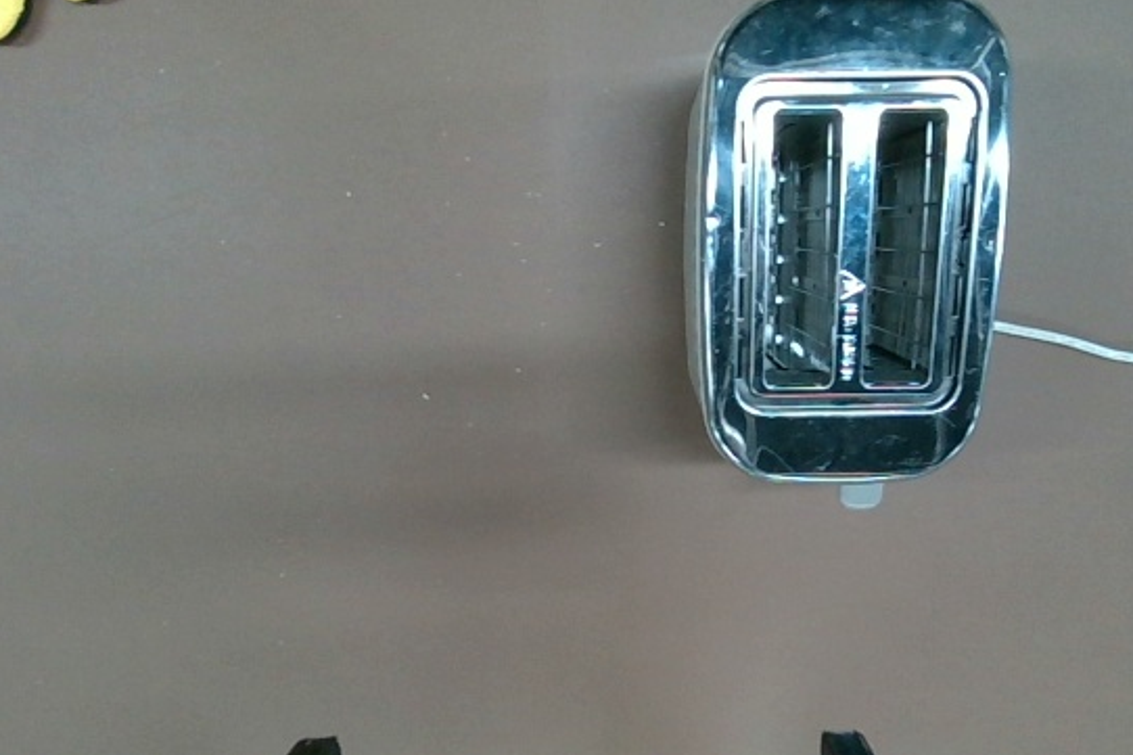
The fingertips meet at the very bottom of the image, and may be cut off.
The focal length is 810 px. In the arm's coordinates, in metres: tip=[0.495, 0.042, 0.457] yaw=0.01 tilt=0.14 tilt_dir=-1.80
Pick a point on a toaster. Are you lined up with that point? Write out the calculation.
Toaster: at (849, 327)
Going straight down, the gripper lands at: (635, 381)
Offset right in the picture ≈ 0.117 m
Offset up in the picture ≈ 0.056 m
Picture right, in the arm's axes = (cos(yaw), sin(yaw)) = (cos(0.01), sin(0.01)) = (1.000, 0.010)
Picture up, in the arm's axes = (-sin(yaw), cos(yaw)) = (-0.010, 1.000)
Move = offset right × picture right + offset up × picture up = 0.117 × (1.000, 0.010) + 0.056 × (-0.010, 1.000) = (0.116, 0.057) m
Target = tip + move = (0.495, 0.042) + (0.116, 0.057) = (0.611, 0.099) m
Distance to move = √(0.116² + 0.057²) = 0.129 m
Lined up (within 0.02 m)? 0.129 ≥ 0.02, so no
